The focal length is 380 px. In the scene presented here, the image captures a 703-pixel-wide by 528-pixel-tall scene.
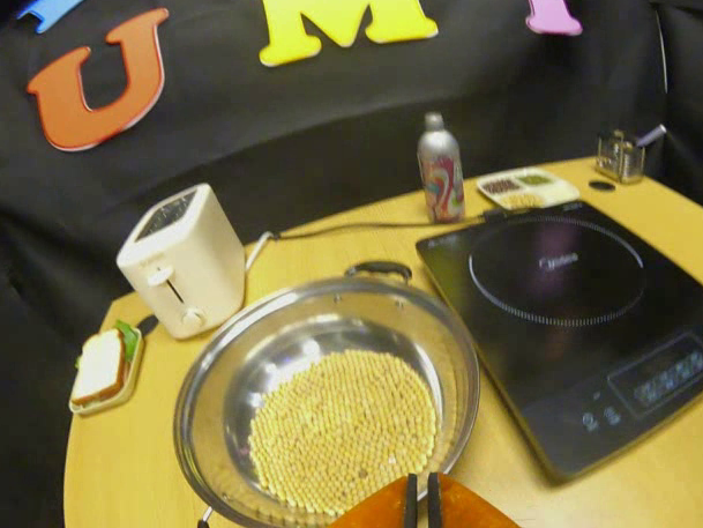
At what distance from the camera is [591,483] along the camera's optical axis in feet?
0.554

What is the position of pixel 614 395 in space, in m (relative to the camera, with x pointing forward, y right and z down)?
(0.182, 0.171, 0.094)

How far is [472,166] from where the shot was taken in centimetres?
77.1

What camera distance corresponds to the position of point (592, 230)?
0.349 meters

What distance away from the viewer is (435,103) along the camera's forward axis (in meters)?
0.682

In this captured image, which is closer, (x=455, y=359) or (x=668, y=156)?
(x=455, y=359)

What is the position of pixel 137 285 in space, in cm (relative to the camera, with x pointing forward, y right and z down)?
(41.2, -27.2, 1.8)

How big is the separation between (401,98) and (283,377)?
2.014 ft

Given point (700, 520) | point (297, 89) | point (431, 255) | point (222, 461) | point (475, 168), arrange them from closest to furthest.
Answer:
point (700, 520) < point (222, 461) < point (431, 255) < point (297, 89) < point (475, 168)

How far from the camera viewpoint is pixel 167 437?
1.094 feet

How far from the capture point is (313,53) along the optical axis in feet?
1.962

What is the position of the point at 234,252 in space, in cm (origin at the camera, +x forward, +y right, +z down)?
(55.6, -18.1, -2.5)

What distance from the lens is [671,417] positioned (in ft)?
0.498

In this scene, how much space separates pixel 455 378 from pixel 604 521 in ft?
0.542

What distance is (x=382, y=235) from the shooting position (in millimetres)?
576

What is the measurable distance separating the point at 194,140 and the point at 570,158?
846mm

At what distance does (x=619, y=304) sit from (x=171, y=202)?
0.624 metres

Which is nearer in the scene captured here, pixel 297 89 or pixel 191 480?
pixel 191 480

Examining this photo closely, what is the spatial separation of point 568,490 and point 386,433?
15.4 centimetres

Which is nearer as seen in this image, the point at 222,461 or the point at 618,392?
the point at 618,392

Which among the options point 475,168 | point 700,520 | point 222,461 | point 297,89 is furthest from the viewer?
point 475,168

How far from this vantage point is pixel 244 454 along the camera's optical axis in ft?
0.913

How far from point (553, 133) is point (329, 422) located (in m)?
0.837
